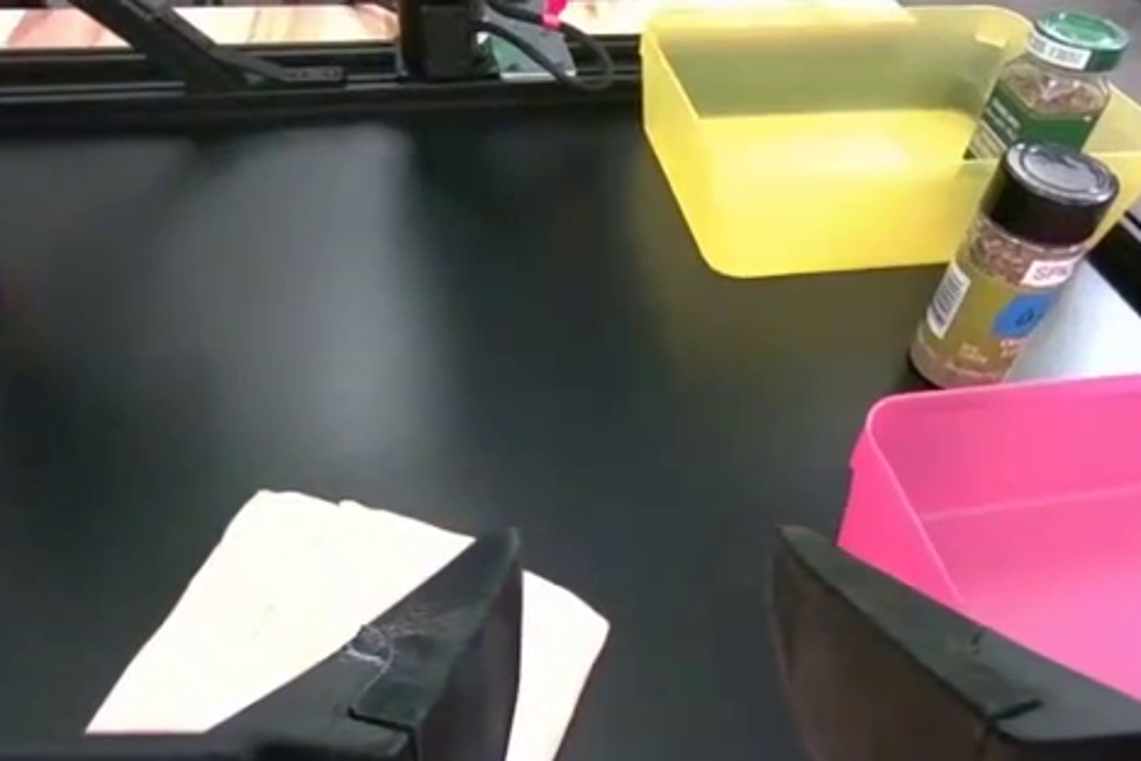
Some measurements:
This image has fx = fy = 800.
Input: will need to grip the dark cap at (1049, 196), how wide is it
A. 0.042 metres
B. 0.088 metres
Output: A
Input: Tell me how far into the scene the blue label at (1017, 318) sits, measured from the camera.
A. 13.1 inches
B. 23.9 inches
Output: A
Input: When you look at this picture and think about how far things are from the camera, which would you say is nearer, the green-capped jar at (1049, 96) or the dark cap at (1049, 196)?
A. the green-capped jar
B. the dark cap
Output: B
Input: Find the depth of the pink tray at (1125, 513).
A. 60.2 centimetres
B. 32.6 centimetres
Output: B
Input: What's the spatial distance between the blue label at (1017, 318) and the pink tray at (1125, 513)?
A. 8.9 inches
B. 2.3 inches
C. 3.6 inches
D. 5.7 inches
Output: C
